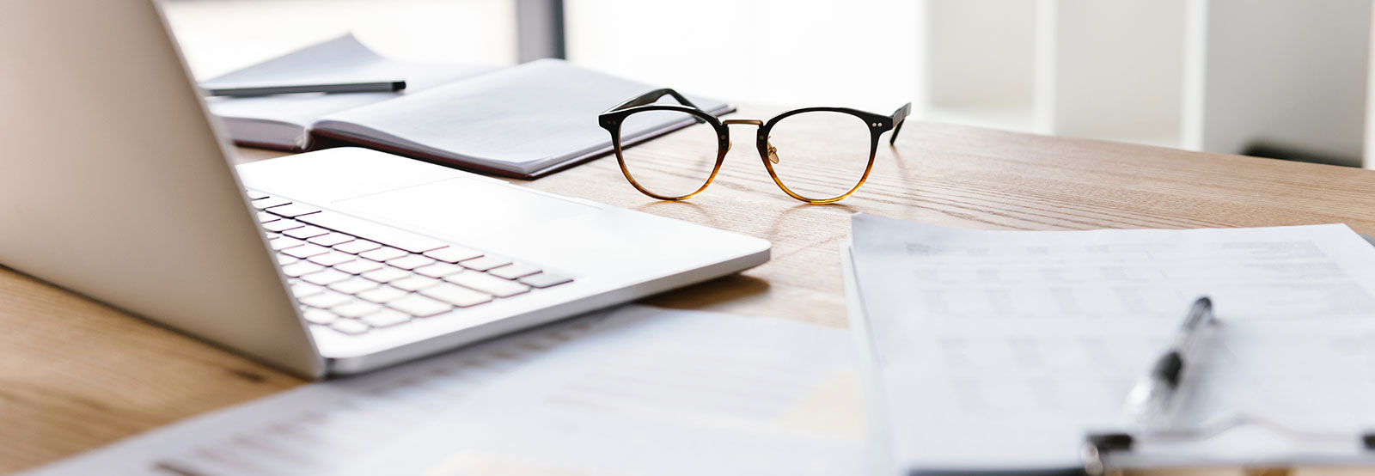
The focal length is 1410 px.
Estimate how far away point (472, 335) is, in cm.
45.1
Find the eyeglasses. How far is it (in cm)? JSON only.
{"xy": [780, 144], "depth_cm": 71.6}
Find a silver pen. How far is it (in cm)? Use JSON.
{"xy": [302, 88], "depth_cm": 80.2}
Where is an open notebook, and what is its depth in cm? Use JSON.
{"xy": [436, 110], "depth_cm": 73.5}
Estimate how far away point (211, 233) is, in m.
0.423
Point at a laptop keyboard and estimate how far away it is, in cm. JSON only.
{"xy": [384, 270], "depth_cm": 49.2}
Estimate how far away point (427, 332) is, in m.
0.447
